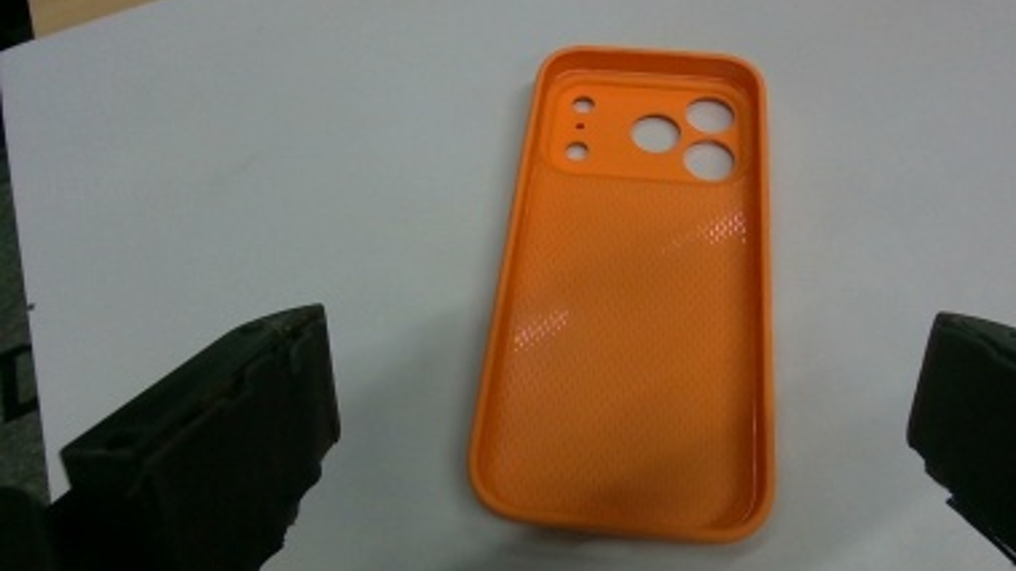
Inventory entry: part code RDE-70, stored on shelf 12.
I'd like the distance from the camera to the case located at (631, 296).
It's 17.0cm away.
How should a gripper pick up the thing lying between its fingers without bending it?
Squeeze gently on its long sides.
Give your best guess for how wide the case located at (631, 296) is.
7.6cm
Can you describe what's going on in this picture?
An orange phone case lies with its open side up on a plain white surface, with round cutouts near one end. Two dark gripper fingers reach in from the left and right, one on each side of it. A bit of a darker area shows along the left edge of the photo.
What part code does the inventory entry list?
RDE-70
